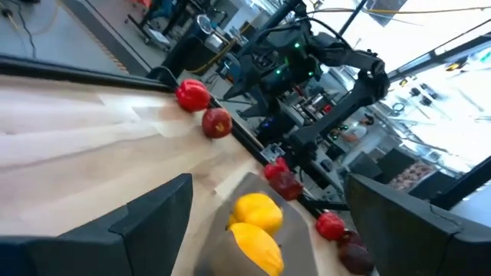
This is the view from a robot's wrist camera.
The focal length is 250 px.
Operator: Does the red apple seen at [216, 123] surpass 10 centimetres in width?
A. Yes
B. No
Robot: B
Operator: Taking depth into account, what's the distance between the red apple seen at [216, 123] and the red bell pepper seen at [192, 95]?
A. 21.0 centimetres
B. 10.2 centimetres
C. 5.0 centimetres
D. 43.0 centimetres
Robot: B
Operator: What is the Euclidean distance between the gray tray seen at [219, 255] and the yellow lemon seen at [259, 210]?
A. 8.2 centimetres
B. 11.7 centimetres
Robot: B
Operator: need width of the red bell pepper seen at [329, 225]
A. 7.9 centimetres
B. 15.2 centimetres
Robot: A
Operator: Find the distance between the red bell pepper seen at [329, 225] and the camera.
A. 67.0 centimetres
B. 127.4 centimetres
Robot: A
